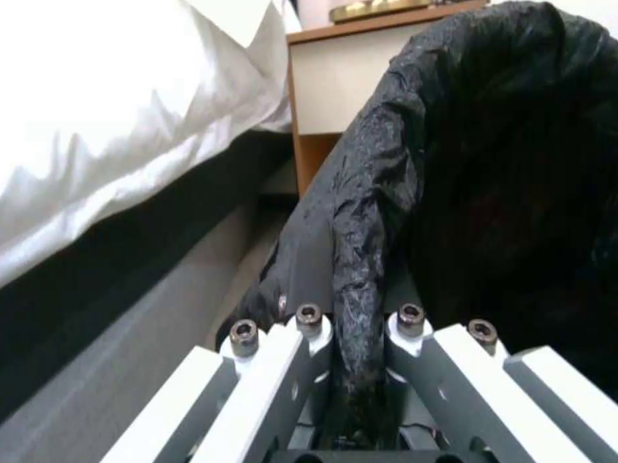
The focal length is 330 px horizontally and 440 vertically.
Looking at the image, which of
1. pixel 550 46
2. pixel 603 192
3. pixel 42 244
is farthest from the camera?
pixel 42 244

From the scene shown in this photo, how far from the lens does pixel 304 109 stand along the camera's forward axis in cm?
73.5

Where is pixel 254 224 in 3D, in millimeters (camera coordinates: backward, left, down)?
(-1065, 176, -16)

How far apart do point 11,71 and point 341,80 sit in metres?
0.533

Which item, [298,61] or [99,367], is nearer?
[99,367]

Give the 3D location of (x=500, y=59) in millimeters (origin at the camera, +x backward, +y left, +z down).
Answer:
(-144, -86, -58)

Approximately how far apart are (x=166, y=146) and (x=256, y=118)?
0.225m

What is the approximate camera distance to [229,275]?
826mm

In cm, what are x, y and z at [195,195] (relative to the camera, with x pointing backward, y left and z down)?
(-56.9, 19.7, -4.8)

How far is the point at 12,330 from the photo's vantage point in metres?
0.326

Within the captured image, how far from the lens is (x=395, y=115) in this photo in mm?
123

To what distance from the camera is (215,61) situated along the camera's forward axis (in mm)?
506

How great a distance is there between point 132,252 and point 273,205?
75.0 cm

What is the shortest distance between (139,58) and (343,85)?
1.342 ft

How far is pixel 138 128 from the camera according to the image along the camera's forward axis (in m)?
0.392

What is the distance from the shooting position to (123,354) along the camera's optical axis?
45.0 centimetres

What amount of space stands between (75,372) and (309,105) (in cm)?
55.4

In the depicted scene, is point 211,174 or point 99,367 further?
point 211,174

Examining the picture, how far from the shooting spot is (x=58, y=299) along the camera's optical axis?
366mm

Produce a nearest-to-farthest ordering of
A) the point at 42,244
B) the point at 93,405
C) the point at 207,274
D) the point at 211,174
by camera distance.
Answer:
the point at 42,244 < the point at 93,405 < the point at 211,174 < the point at 207,274

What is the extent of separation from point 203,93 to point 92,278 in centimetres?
24.2

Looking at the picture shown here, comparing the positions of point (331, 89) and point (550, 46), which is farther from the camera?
point (331, 89)

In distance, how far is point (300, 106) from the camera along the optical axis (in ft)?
2.416
